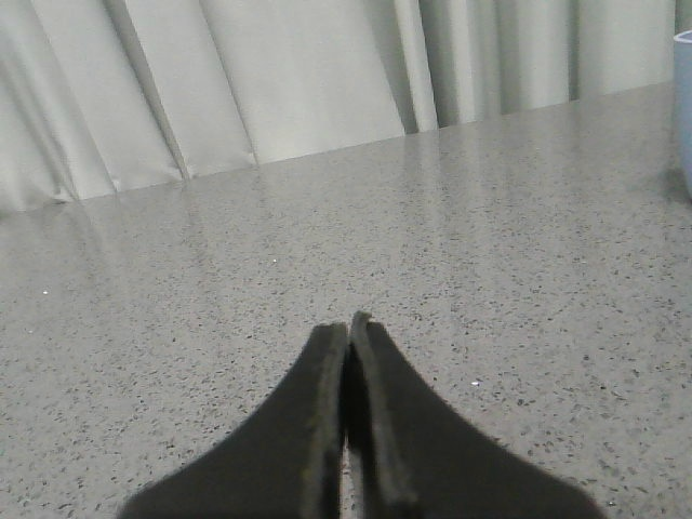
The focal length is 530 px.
How far does pixel 204,249 lie from the point of view of this shot? (in centimeters) Answer: About 45.0 centimetres from the camera.
How far does pixel 669,253 lie from the point of view of this shot? (in centimeters) Answer: About 30.4 centimetres from the camera.
How far does pixel 529,262 lie from the point of view of this shot? (in centimeters) Answer: About 32.5 centimetres from the camera.
How far does pixel 587,85 lie from the point of view of this shot? (in centimeters) Answer: About 70.1 centimetres from the camera.
How far does pixel 443,212 lie from the point of view of this shot? (in centimeters) Answer: About 42.4 centimetres from the camera.
How far does pixel 189,487 lie from the point of view of this shot? (in centimeters) Answer: About 6.0 centimetres from the camera.
From this vantage point, how far off is pixel 207,389? (in centimeters) Answer: 26.7 centimetres, roughly.
